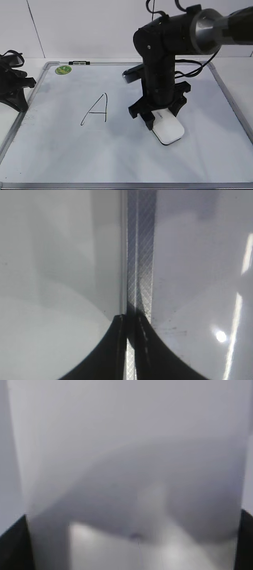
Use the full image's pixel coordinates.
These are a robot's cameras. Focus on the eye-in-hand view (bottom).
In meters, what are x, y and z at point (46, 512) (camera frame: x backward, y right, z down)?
(-0.097, -0.022, 0.010)

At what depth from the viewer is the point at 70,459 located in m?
0.091

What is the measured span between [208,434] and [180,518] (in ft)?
0.082

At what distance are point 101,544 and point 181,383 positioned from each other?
0.163 feet

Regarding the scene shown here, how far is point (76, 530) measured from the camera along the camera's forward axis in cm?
9.9

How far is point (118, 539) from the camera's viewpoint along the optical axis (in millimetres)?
100

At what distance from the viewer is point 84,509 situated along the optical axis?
3.79 inches

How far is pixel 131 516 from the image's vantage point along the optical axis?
0.097 meters

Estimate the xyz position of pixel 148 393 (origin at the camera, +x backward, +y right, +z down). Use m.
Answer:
(-0.085, 0.005, -0.020)

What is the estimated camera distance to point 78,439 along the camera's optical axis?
0.089 m

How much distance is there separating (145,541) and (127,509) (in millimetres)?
12

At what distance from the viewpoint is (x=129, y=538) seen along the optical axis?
0.100m

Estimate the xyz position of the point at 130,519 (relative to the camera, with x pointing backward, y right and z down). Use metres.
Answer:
(-0.098, 0.001, 0.012)

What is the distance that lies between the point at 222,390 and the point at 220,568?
0.054 m

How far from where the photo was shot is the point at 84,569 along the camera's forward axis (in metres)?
0.104

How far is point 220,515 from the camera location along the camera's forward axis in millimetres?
99

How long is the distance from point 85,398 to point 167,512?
0.038m
